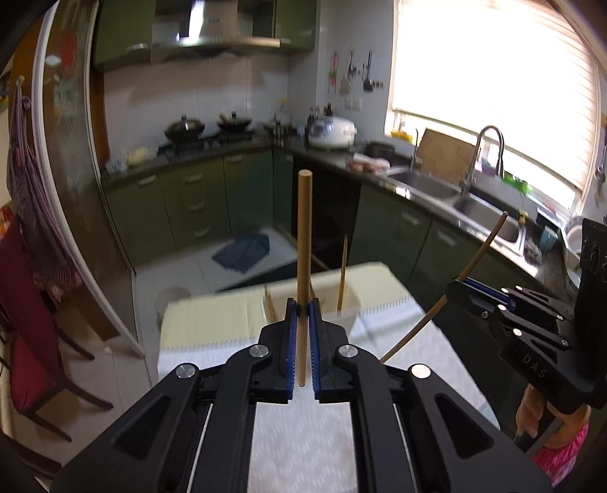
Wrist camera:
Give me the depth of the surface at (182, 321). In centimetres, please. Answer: Maybe 46.5 centimetres.
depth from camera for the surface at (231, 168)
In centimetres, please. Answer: I'd say 157.0 centimetres.
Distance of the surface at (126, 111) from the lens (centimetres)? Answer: Close to 122.2 centimetres.
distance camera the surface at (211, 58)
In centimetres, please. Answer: Around 138.9 centimetres.
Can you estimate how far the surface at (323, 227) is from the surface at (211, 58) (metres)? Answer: Approximately 1.742 metres.
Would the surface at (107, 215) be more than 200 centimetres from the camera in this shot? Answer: Nope.
